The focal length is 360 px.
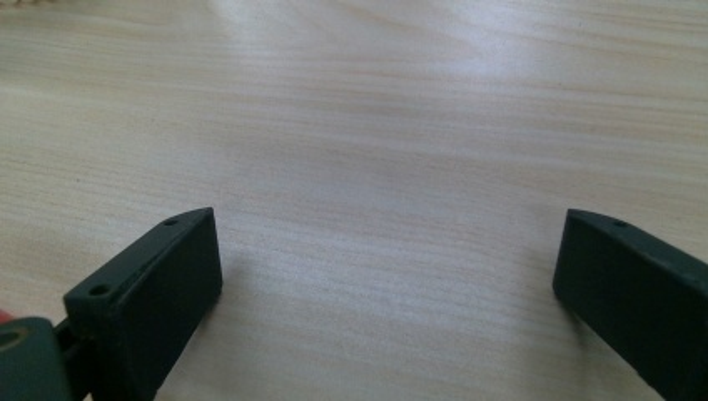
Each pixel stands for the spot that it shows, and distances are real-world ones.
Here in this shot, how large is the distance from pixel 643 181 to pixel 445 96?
0.225 ft

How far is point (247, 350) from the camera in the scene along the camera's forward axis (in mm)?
91

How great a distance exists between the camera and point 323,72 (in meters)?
0.136

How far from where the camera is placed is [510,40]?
14.3cm

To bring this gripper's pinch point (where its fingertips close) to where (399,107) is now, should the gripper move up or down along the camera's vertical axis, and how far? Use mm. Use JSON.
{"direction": "up", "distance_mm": 39}

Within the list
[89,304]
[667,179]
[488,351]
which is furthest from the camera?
[667,179]

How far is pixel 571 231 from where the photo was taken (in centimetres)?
7.9

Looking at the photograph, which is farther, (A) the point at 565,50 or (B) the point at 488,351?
(A) the point at 565,50

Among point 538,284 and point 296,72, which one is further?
point 296,72

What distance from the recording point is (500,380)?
88mm

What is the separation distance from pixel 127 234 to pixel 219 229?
27 millimetres

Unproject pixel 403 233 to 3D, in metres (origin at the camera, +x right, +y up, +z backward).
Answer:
(0.015, -0.010, -0.106)

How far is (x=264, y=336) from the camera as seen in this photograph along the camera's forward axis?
0.305ft

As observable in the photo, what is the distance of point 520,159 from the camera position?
0.117 meters

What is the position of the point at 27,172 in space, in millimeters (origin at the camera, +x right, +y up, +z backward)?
(-105, 9, -116)

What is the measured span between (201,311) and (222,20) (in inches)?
4.89

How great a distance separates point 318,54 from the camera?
140 millimetres

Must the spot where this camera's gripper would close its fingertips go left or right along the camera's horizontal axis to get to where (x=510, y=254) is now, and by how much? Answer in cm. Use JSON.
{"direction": "right", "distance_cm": 3.6}

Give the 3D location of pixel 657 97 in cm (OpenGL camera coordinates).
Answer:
(10.9, 3.7, -12.9)

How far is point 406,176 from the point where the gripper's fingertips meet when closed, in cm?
1.6

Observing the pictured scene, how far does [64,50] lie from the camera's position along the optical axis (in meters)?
0.142

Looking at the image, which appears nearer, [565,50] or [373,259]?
[373,259]

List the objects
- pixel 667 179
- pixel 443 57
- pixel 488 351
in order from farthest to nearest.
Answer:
pixel 443 57
pixel 667 179
pixel 488 351

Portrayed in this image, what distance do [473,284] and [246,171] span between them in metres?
0.076

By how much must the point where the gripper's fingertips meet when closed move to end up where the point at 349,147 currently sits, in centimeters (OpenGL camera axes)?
(-1.0, 2.4, -0.7)

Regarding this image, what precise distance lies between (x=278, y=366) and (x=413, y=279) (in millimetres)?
41

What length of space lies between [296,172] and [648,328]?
9.3 centimetres
